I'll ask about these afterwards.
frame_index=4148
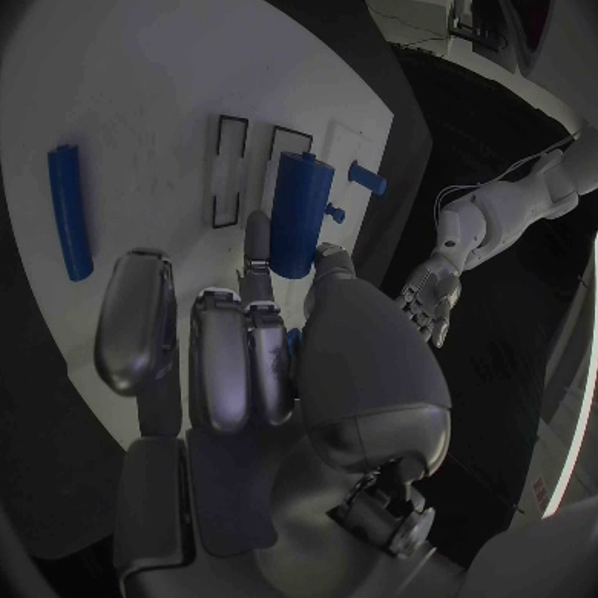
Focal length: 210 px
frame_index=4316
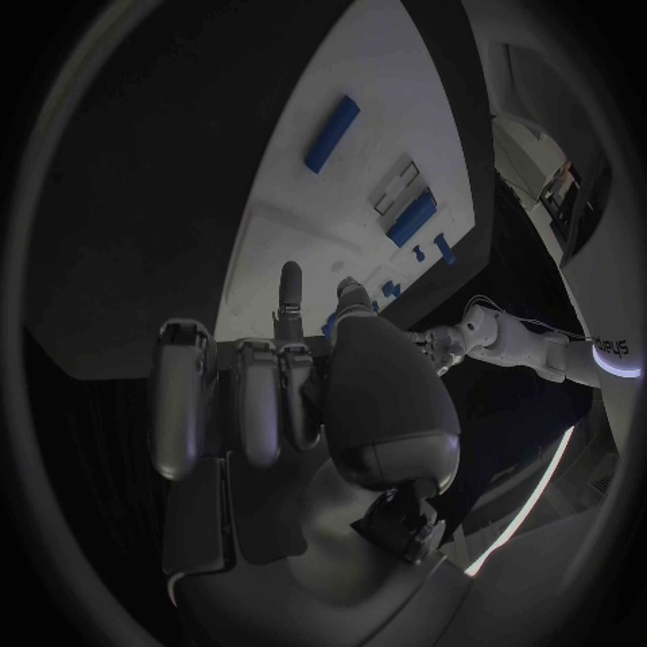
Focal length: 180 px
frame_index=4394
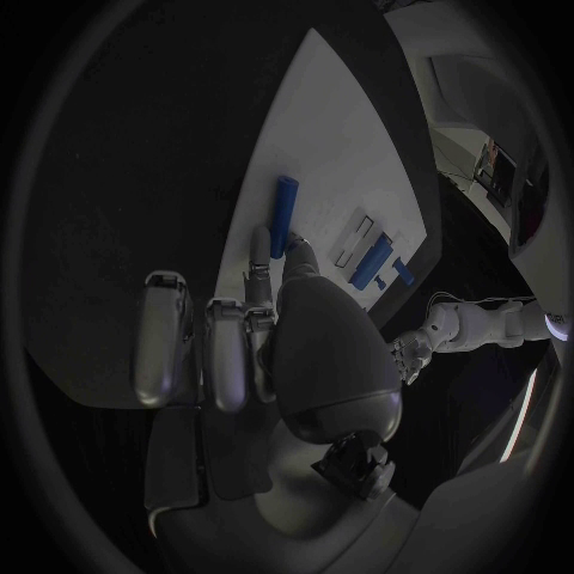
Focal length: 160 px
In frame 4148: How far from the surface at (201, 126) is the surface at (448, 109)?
140.5 centimeters.
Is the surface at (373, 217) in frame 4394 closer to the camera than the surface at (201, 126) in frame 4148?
Nope.
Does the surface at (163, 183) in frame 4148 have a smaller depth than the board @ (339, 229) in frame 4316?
Yep.
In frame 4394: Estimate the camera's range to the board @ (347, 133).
10.0 centimeters.
